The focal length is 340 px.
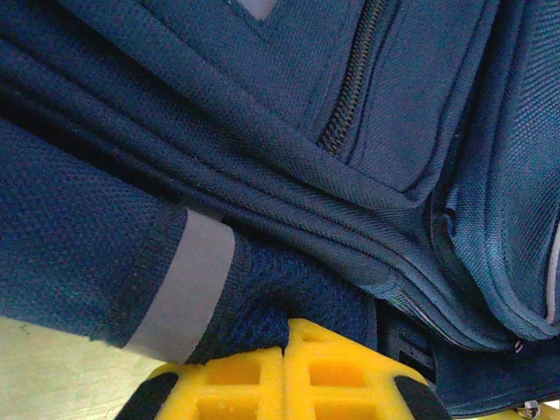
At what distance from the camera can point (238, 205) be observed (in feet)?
0.277

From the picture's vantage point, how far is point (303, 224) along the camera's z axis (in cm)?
9.0

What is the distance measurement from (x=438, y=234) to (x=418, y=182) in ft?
0.077

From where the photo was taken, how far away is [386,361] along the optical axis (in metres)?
0.068

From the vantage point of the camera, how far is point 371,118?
0.318ft

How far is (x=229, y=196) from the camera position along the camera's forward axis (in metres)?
0.082

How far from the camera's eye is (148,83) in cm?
7.1

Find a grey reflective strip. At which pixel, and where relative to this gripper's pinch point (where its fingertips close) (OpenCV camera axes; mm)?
(188, 284), offset (-20, -14, -24)

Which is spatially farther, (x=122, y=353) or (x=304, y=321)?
(x=122, y=353)

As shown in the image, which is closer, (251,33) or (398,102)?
(251,33)

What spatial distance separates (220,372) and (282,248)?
0.033 metres

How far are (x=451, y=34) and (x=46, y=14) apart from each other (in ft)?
0.367

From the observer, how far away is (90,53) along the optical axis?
67mm

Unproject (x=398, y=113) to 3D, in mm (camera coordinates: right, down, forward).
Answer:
(36, -29, 103)

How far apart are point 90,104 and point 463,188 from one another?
114 millimetres

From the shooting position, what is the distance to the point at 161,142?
0.245 feet

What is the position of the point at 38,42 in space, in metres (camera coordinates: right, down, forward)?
(-0.045, -0.031, 0.063)

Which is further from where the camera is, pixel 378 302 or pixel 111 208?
pixel 378 302
